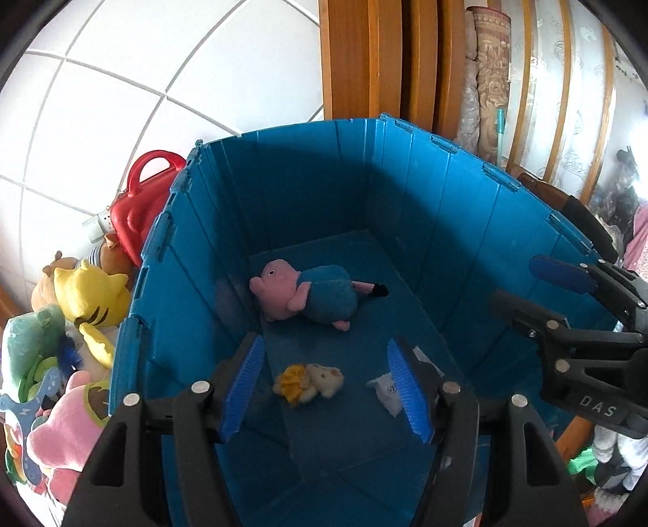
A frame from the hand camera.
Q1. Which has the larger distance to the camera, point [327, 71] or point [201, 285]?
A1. point [327, 71]

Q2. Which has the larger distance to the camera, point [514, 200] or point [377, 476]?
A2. point [377, 476]

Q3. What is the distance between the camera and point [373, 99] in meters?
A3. 0.553

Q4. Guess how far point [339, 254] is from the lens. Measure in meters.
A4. 0.576

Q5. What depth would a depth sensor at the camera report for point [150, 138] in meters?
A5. 0.485

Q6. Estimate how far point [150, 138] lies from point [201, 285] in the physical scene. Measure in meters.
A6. 0.588

